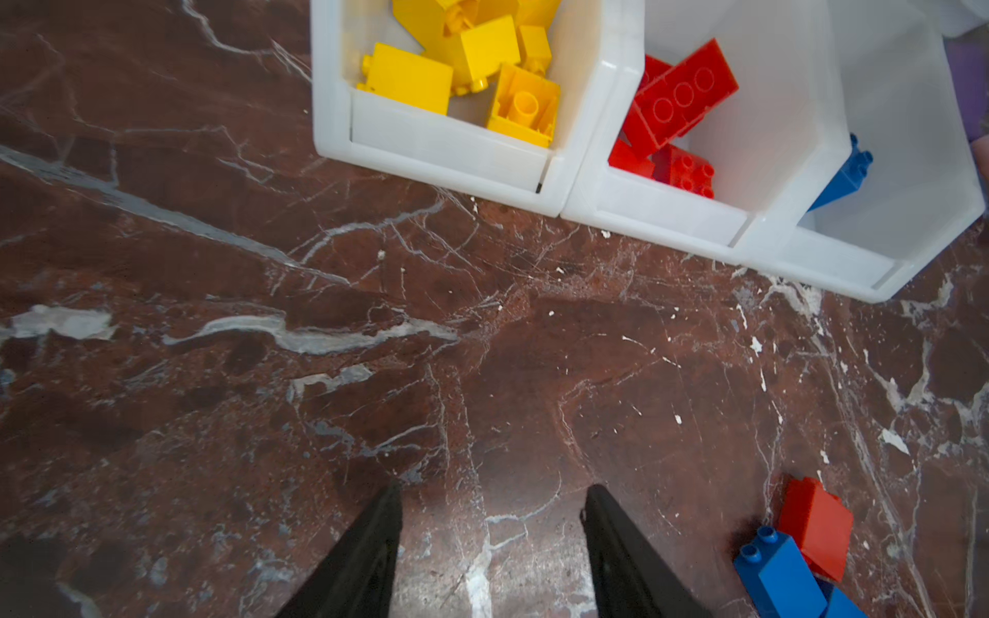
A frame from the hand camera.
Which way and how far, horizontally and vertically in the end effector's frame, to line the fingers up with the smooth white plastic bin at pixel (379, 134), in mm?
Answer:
Left 50 millimetres / up 83 millimetres
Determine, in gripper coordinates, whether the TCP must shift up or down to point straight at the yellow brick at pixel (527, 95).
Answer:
Up
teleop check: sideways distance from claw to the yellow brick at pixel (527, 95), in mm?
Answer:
Right 18 millimetres
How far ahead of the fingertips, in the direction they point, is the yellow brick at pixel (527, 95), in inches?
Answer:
5.4 inches
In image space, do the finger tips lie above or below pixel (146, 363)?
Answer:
Below
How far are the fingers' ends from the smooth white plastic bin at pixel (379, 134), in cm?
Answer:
14.4 centimetres
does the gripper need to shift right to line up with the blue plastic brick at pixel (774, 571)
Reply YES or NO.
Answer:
YES
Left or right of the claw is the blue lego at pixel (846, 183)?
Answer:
Right
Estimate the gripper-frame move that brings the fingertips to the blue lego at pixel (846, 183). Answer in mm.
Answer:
Right 243 millimetres / up 52 millimetres / forward 185 millimetres
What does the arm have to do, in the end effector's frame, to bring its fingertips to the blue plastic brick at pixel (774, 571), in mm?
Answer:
Right 152 millimetres / down 115 millimetres / forward 43 millimetres
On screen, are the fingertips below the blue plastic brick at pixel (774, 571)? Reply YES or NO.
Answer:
NO
